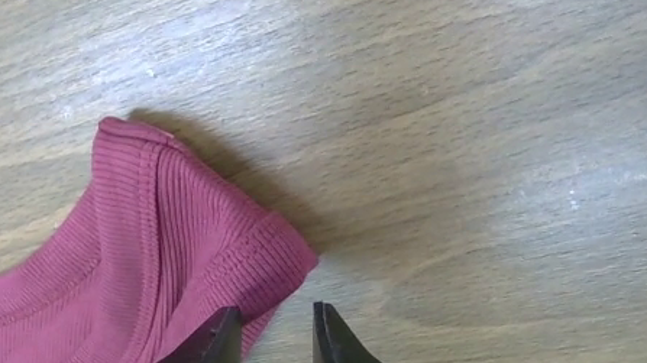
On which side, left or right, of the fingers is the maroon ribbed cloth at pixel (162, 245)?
Hmm, left.
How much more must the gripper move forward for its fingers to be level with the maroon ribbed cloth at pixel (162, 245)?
Around 3.3 centimetres forward.
